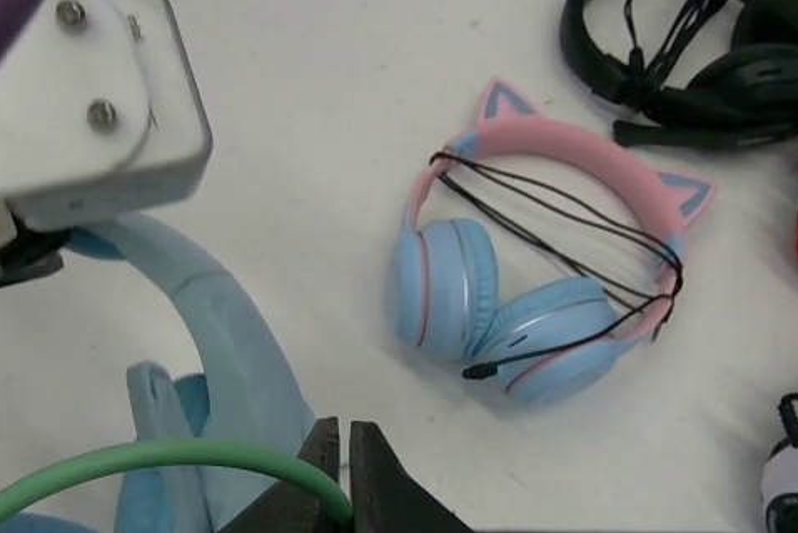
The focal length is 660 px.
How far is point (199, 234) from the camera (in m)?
0.450
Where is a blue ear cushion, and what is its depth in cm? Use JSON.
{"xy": [479, 256], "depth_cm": 36.3}
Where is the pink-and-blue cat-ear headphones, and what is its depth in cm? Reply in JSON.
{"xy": [449, 314], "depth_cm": 35.8}
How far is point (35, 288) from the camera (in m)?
0.437
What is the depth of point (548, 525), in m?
0.390
